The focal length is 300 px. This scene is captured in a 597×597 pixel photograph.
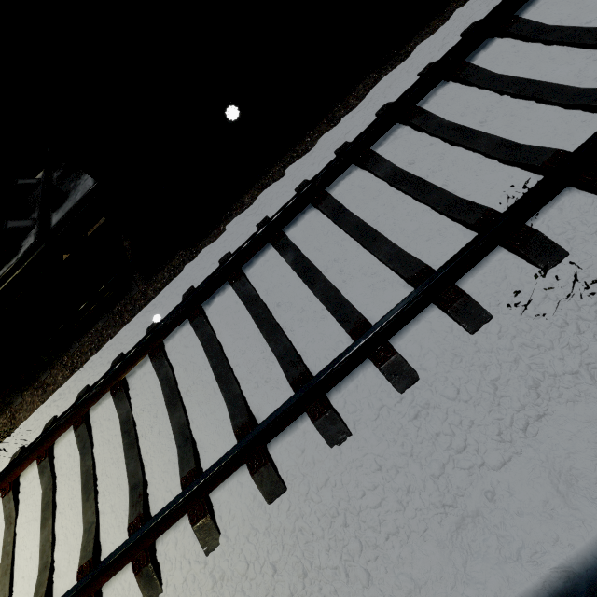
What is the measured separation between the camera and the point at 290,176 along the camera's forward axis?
4.67 m

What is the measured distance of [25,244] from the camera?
436 cm

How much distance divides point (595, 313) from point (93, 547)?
5.22 metres

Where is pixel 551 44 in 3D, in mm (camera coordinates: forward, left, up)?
(3338, -2832, 2842)

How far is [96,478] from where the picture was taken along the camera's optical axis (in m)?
3.77

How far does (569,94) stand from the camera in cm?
294

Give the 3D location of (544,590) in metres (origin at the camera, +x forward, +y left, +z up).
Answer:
(1.82, -1.50, -1.77)

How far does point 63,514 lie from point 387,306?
187 inches

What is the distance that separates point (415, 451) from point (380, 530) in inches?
25.1

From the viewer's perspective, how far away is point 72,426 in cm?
439

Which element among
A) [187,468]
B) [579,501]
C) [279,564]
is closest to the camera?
[579,501]

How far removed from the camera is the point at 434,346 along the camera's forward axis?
8.34 ft

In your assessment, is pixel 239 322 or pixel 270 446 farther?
pixel 239 322

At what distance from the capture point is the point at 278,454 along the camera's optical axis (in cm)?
277

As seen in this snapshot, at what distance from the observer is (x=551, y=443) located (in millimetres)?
2068

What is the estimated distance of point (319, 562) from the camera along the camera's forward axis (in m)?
2.35

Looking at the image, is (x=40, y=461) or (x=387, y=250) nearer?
(x=387, y=250)

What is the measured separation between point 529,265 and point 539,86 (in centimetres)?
215

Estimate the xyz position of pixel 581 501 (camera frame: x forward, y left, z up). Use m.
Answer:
(1.89, -1.79, -1.29)

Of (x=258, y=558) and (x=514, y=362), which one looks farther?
(x=258, y=558)

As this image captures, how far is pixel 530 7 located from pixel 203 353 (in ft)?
19.4

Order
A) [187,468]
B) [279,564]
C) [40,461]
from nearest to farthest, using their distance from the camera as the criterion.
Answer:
[279,564] < [187,468] < [40,461]

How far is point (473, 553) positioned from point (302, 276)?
2.75 m
